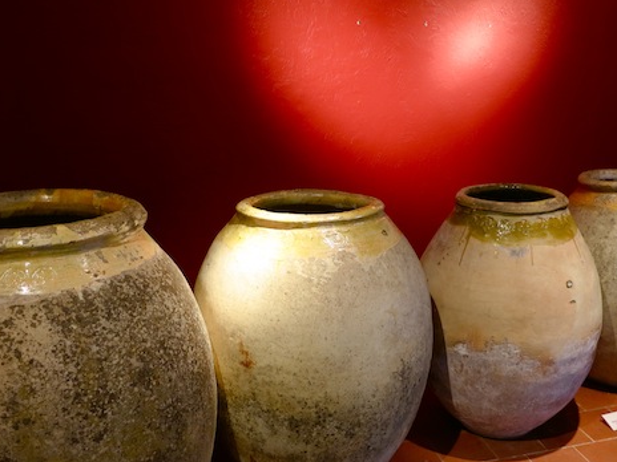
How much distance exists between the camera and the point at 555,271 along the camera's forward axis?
2657 mm

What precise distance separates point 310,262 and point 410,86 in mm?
1568

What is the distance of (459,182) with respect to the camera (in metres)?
3.68

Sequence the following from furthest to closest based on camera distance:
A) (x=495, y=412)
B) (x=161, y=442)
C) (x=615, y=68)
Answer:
1. (x=615, y=68)
2. (x=495, y=412)
3. (x=161, y=442)

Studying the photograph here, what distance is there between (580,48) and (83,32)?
8.77 ft

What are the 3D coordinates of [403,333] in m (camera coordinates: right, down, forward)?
(0.34, 0.37, 2.32)

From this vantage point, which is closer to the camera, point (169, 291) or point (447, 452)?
point (169, 291)

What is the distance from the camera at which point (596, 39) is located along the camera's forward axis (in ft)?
12.3

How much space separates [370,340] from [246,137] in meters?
1.41

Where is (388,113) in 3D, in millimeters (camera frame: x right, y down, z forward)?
(425, -619, 3457)

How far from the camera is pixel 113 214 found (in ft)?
6.19

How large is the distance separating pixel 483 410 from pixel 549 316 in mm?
550

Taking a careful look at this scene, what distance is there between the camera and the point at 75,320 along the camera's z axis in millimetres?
1707

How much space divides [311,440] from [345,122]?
1698 mm

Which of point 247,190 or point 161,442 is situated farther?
point 247,190

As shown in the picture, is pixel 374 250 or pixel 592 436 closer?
pixel 374 250

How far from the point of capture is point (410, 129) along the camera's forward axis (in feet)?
11.5

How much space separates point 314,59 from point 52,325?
2027 mm

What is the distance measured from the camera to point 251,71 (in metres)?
3.19

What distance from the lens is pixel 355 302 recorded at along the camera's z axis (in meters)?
2.23

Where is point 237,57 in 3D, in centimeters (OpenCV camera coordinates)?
(-33, -82, 316)

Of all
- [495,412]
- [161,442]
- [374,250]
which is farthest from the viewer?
[495,412]

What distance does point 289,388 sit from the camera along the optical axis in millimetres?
2252
